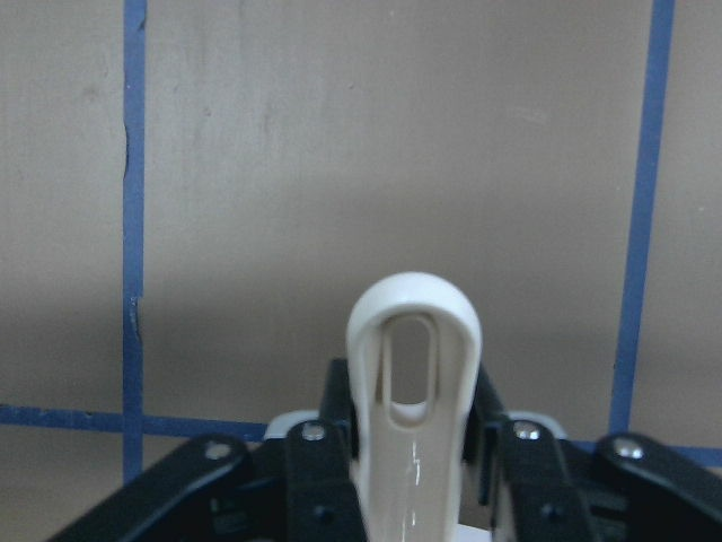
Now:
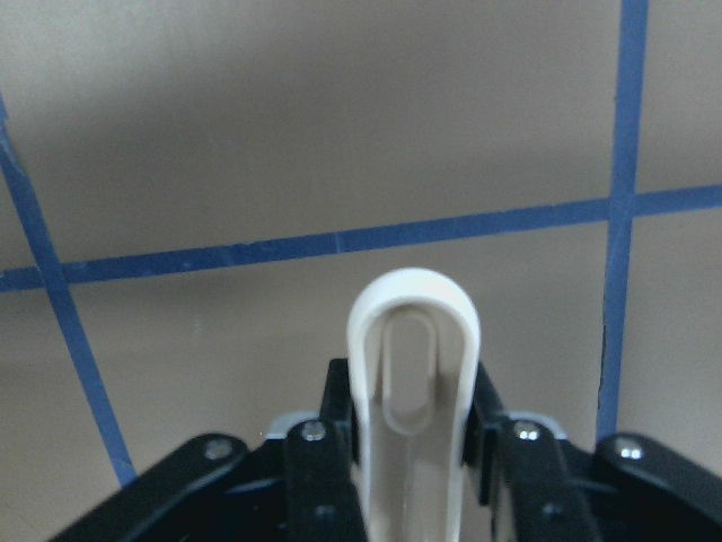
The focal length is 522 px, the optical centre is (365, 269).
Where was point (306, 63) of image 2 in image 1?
hidden
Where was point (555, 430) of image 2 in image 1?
on the gripper
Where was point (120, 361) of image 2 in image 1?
hidden
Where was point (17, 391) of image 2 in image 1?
[66, 520]
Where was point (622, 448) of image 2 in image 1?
on the gripper
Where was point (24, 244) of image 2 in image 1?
[118, 393]
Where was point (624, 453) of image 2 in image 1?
on the gripper
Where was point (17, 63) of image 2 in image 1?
[161, 257]
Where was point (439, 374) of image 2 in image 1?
moved
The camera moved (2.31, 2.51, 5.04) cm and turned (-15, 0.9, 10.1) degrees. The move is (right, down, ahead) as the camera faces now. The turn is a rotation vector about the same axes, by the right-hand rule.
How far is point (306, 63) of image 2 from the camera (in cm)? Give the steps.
Match in image 1: hidden, so can't triangulate
Estimated depth ≈ 20.1 cm
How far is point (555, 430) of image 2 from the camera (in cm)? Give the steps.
Match in image 1: it moves with the camera, so can't triangulate
Estimated depth ≈ 11.0 cm
